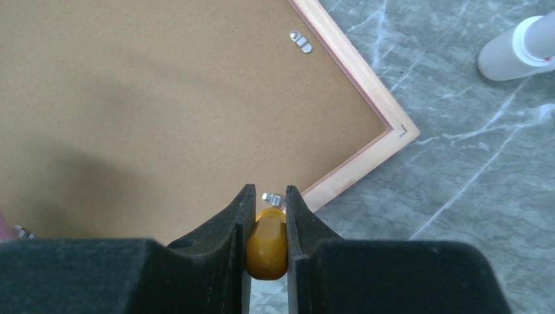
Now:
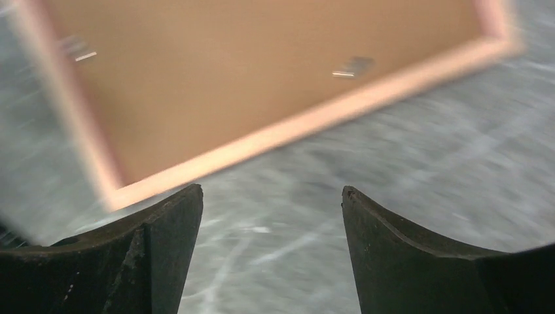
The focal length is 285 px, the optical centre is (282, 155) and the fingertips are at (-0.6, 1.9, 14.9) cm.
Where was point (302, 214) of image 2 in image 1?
out of view
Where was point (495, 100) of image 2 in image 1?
[424, 179]
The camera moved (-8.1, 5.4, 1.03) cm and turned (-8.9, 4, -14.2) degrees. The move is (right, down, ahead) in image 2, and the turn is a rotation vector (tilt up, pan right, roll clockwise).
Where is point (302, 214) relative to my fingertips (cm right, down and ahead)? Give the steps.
Match in image 1: out of view, so can't triangulate
Estimated depth ~ 24.3 cm
Right of the camera = (x - centre x) * depth / focal length = (302 - 282) * 24.3 / 285 = 1.7 cm
Down from the camera = (y - centre y) * depth / focal length = (214 - 155) * 24.3 / 285 = 5.0 cm
From the fingertips = (right, down, depth) - fingertips = (1.7, 5.0, 24.3) - (-0.6, 1.9, 14.9) = (2.3, 3.1, 9.4) cm
Between the fingers? no
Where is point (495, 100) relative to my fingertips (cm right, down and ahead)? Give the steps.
Match in image 1: (424, 179)
Lens distortion: small
Without the rotation = (424, 179) rotated by (8.9, -4, 14.2) degrees = (395, 165)
Shift in x = 395 - 495 = -100 px
Pixels from centre = 395 - 282 = 113 px
Depth = (focal length * move right - pixels from centre * move ahead) / shift = (285 * (-8.1) - 113 * 1.03) / (-100) = (-2308.5 - 116.39) / (-100) = -2424.89 / (-100) = 24.2 cm
Right of the camera ~ 18.3 cm
Down from the camera ~ -4.8 cm
From the fingertips = (right, down, depth) - fingertips = (18.3, -4.8, 24.2) - (-0.6, 1.9, 14.9) = (18.9, -6.7, 9.3) cm
Between the fingers? no
